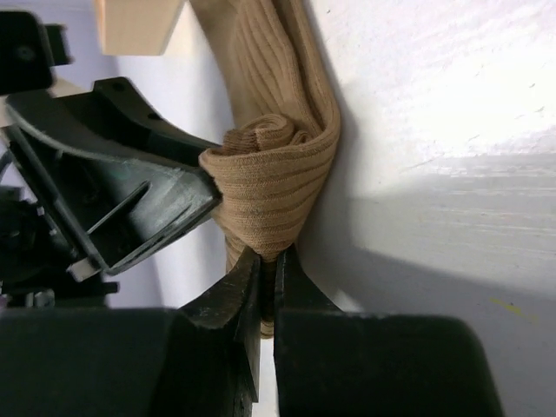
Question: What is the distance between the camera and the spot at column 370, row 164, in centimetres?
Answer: 11.1cm

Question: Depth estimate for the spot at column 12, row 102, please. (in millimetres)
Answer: 156mm

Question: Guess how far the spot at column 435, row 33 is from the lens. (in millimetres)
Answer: 83mm

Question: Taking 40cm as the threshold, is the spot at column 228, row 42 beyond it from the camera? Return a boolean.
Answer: False

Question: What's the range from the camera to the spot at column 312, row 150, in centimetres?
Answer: 11.6cm

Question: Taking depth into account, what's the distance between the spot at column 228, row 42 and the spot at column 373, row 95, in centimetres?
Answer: 9.8cm

